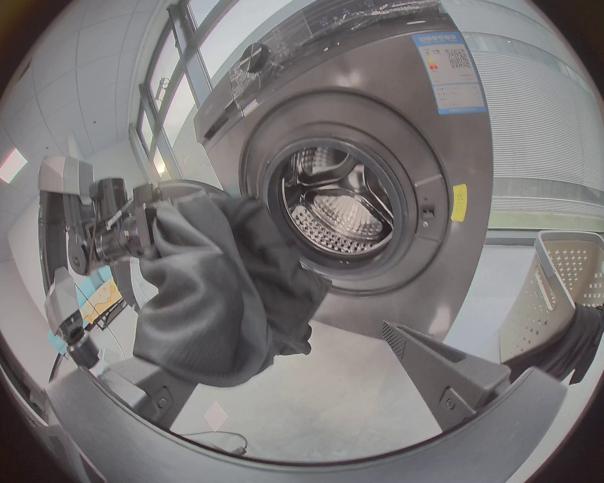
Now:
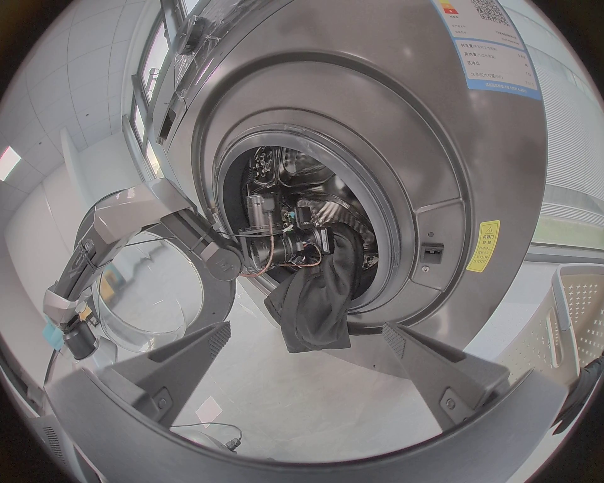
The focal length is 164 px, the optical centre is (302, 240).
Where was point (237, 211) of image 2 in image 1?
[274, 202]
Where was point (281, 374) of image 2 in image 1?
[304, 355]
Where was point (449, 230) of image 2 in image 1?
[436, 195]
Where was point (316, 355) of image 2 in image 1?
[337, 335]
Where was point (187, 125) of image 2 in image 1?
[242, 129]
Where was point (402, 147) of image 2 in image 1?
[403, 147]
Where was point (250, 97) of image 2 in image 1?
[304, 112]
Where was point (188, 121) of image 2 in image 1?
[243, 126]
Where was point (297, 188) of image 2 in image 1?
[314, 186]
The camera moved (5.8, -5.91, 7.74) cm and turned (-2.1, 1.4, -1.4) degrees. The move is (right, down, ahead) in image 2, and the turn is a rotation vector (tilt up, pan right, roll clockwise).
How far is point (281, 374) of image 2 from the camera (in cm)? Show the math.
Match in image 1: (304, 355)
Lens distortion: too large to triangulate
Depth by eye ≈ 46.8 cm
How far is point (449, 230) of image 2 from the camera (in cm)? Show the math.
Match in image 1: (436, 195)
Lens distortion: too large to triangulate
Depth by eye ≈ 11.3 cm
